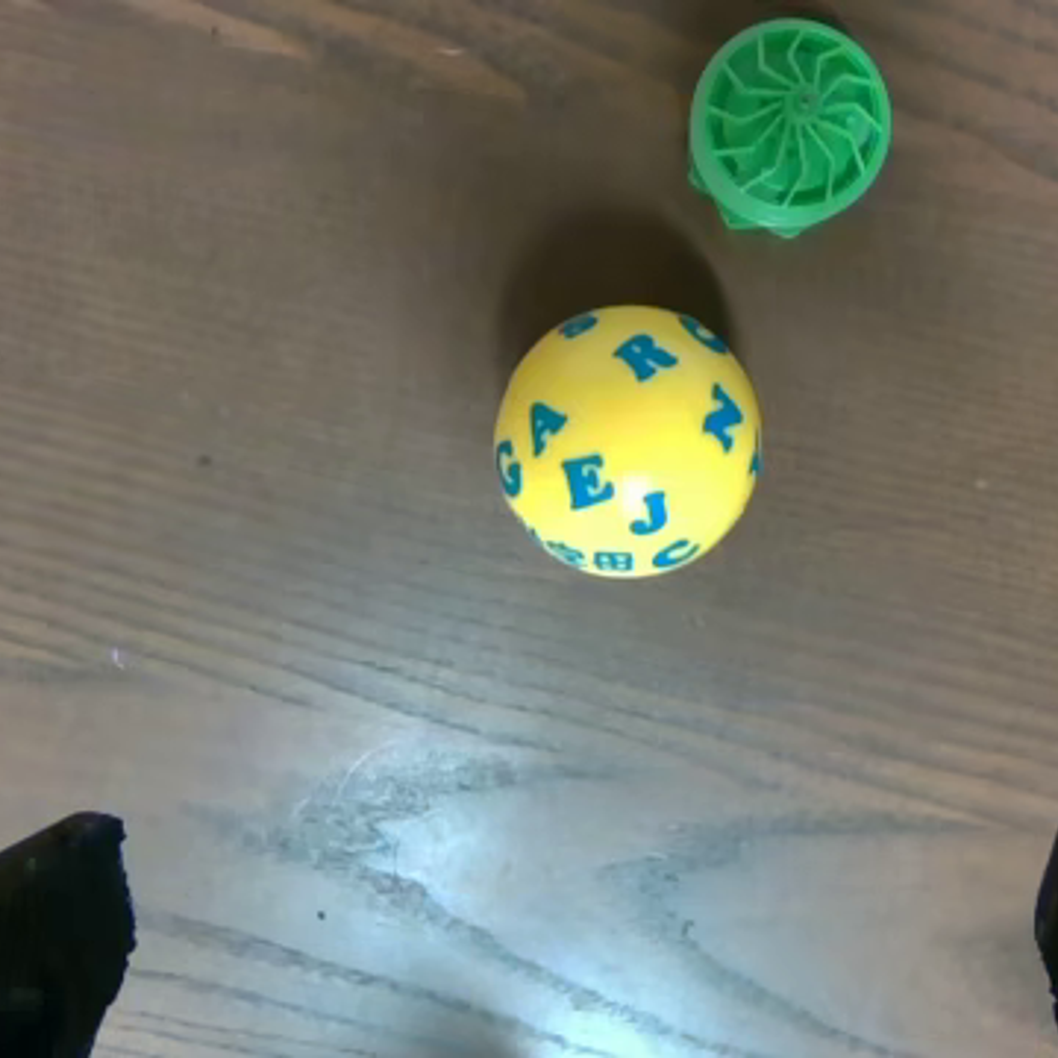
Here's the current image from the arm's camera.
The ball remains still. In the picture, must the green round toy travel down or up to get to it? down
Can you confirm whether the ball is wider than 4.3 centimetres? yes
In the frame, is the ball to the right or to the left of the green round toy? left
